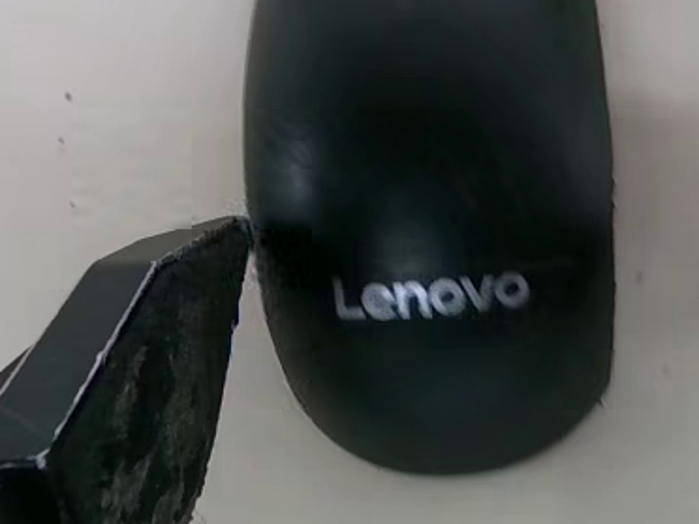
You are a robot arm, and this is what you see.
Can you tell how far the spot at (326, 402) is from the camera?

Estimated at 106 millimetres.

Estimate depth: the spot at (290, 256).

106 millimetres.

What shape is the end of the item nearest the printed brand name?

That end is rounded, curving like a smooth U.

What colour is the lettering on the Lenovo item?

The lettering is white or light grey.

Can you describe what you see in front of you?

A dark, smooth item that looks like a computer mouse or its cover lies on a pale surface, with the word Lenovo printed on it. One of my dark gripper fingers, with a worn-looking face, reaches in from the lower left and its tip is right by the item's left edge. A few small dark specks are scattered on the surface.

